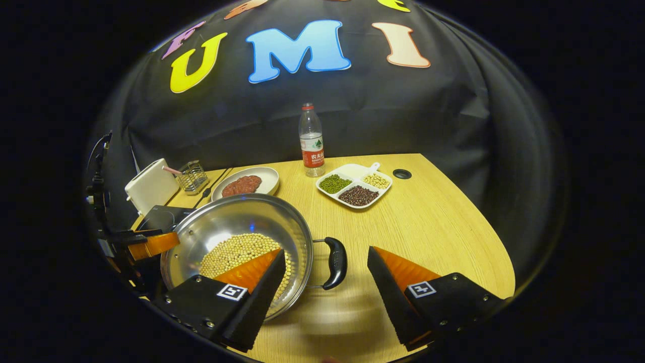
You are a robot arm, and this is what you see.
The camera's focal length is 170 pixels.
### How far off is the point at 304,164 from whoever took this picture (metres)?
Close to 0.453 metres.

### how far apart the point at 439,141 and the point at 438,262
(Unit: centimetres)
About 52.8 centimetres apart.

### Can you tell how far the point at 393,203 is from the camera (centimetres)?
I'd estimate 33.1 centimetres.

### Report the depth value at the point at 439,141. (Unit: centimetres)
Maybe 49.1 centimetres.

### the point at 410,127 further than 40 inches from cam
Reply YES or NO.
NO.

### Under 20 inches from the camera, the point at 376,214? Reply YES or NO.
YES.

